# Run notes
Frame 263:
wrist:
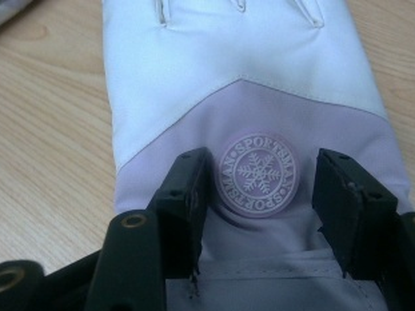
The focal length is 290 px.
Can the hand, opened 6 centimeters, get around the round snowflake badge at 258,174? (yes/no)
yes
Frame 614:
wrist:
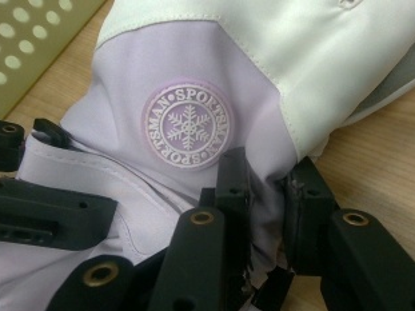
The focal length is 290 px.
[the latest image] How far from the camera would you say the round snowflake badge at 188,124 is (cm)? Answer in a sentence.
That's 9 centimeters.
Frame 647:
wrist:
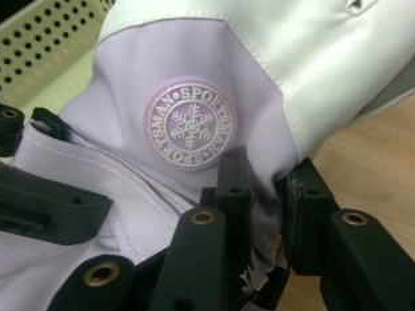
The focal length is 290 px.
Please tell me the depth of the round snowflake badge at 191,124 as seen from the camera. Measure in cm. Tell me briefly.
Depth: 9 centimeters.
